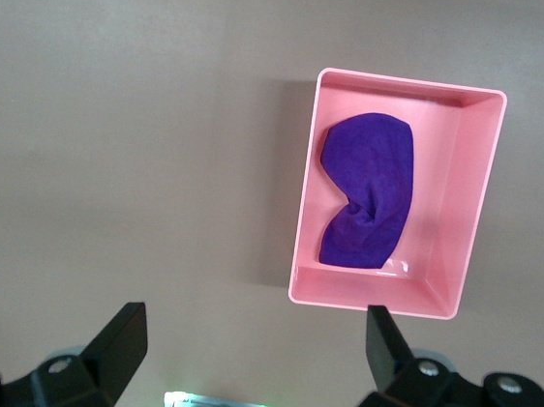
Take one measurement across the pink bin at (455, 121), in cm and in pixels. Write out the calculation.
Real size ≈ 25.2 cm
Edges: (304, 184), (480, 208)
Size in pixels = √((480 − 304)² + (208 − 184)²) = 178 px
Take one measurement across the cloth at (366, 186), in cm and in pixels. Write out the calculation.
Real size ≈ 24.6 cm
Edges: (365, 268), (367, 114)
Size in pixels = √((367 − 365)² + (268 − 114)²) = 154 px
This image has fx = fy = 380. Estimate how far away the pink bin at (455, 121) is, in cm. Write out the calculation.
Distance = focal length × real size ÷ size in pixels = 380 × 25.2 ÷ 178 = 53.8 cm
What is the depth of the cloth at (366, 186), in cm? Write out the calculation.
Distance = focal length × real size ÷ size in pixels = 380 × 24.6 ÷ 154 = 60.7 cm
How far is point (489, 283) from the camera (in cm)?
62.6
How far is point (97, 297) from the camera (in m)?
0.637
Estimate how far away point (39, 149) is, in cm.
58.5
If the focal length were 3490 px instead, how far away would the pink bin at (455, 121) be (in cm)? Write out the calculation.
Distance = focal length × real size ÷ size in pixels = 3490 × 25.2 ÷ 178 = 494.1 cm
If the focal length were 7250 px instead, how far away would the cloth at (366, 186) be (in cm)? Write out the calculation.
Distance = focal length × real size ÷ size in pixels = 7250 × 24.6 ÷ 154 = 1158.1 cm
